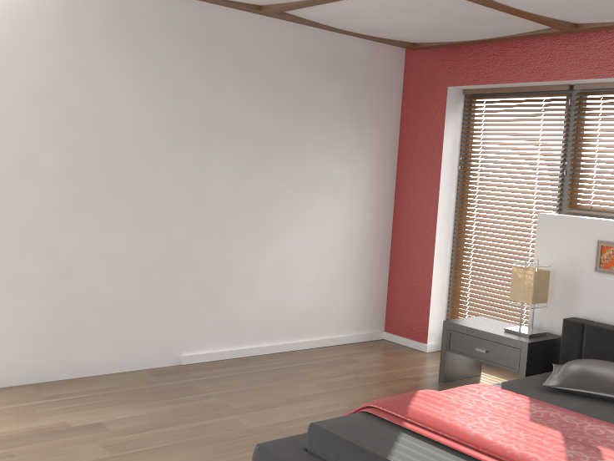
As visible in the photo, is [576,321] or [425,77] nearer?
[576,321]

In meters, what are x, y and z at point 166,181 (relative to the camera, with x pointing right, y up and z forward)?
(-0.91, 0.32, 4.90)

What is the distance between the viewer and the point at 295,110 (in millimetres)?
5460

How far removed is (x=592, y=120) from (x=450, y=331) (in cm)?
172

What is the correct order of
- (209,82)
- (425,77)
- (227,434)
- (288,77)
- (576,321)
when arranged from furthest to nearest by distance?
(425,77), (288,77), (209,82), (576,321), (227,434)

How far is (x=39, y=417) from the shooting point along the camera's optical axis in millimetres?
3953

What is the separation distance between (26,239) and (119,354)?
0.96m

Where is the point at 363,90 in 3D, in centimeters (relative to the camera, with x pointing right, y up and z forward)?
(45, 111, 584)

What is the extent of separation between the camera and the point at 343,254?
589 cm

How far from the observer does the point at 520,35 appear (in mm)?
4803

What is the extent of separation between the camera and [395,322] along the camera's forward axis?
615cm

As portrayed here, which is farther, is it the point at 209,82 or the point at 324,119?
the point at 324,119

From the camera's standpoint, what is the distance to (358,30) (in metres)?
5.03

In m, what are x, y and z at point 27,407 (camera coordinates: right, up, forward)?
(-1.51, -0.95, 4.10)

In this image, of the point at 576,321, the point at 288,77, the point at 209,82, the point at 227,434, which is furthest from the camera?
the point at 288,77

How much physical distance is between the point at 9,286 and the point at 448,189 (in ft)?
10.7

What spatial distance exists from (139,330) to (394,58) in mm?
2941

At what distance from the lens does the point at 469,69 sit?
5.53 meters

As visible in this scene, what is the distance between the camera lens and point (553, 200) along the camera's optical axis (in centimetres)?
513

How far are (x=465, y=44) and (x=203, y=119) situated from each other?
76.8 inches

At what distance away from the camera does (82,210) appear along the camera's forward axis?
4.58 m

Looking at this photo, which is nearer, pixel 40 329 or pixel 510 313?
pixel 40 329

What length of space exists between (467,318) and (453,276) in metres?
0.78
